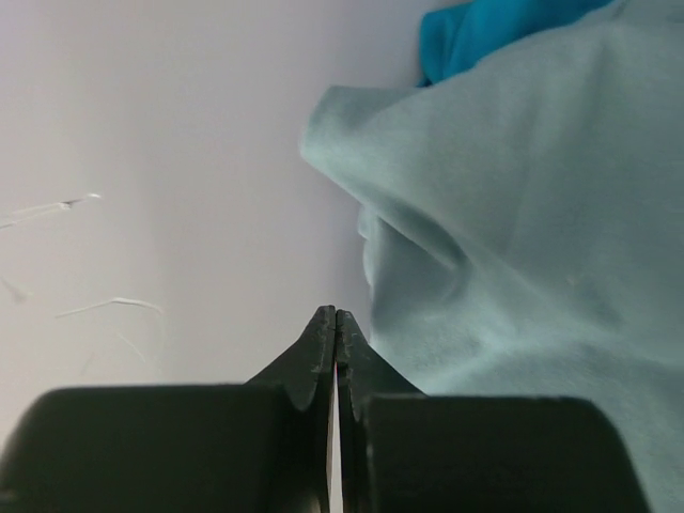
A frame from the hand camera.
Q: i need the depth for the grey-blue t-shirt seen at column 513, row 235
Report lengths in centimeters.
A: It's 11.4 cm away.
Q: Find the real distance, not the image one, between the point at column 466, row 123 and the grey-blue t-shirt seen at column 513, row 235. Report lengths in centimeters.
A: I get 3.3 cm.
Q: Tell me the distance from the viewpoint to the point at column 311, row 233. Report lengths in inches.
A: Somewhere near 6.8 in.
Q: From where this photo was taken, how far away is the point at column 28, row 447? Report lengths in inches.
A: Maybe 1.2 in.
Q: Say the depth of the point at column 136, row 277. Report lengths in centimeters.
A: Roughly 14.1 cm from the viewpoint.
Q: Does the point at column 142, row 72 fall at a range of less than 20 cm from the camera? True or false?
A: True.
